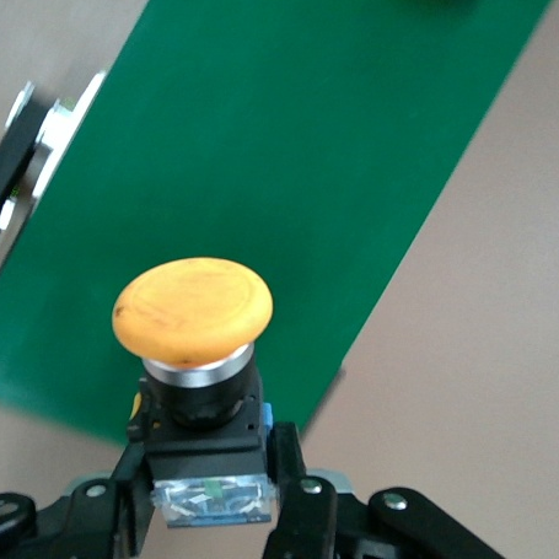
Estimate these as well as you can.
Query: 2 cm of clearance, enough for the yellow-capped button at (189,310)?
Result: no
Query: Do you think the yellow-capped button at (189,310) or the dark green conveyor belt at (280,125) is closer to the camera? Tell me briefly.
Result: That would be the yellow-capped button.
